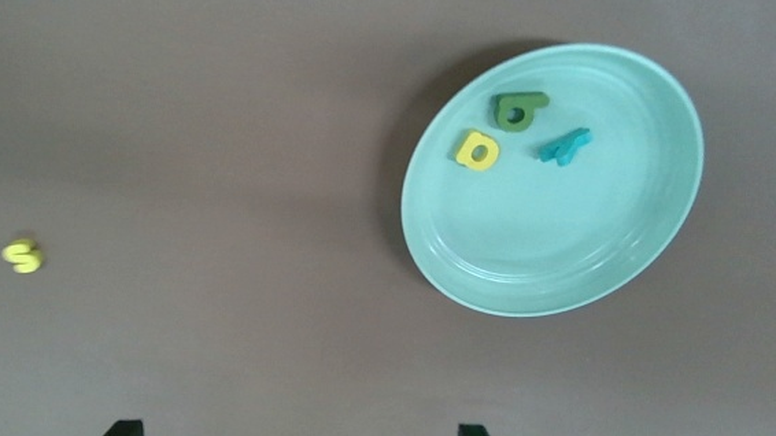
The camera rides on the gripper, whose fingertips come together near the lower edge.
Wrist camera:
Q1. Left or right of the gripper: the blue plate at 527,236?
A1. right

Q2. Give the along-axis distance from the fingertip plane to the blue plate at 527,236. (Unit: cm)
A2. 23.2

